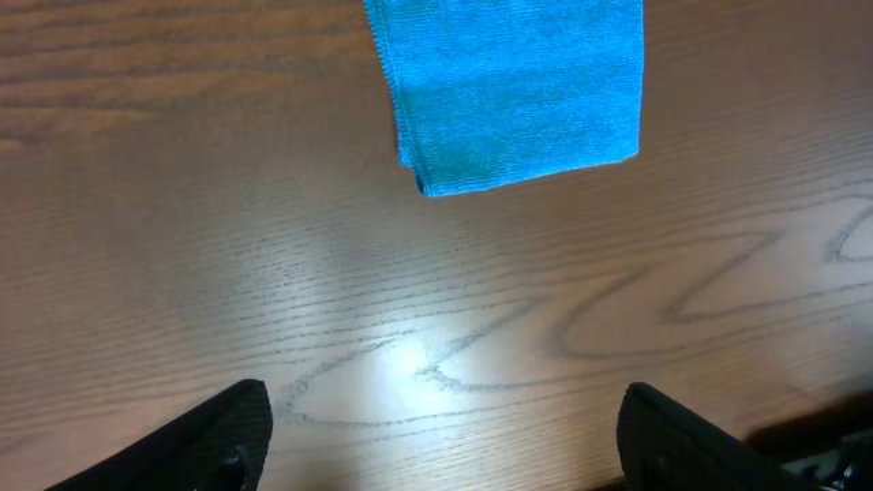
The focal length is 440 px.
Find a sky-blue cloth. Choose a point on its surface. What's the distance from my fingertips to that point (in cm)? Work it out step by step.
Where the fingertips would meet: pixel (435, 403), depth: about 9.5 cm
Sky-blue cloth: pixel (513, 72), depth: about 25.4 cm
Forward = object depth - fingertip depth = 25.4 - 9.5 = 15.9 cm
Right of the fingertips: about 4.3 cm
Down from the fingertips: about -13.4 cm
Straight-line distance = sqrt(forward^2 + right^2 + down^2) = sqrt(15.9^2 + 4.3^2 + (-13.4)^2) = 21.2 cm
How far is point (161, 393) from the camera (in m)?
0.30
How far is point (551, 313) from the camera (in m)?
0.33
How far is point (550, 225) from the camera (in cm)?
30.7
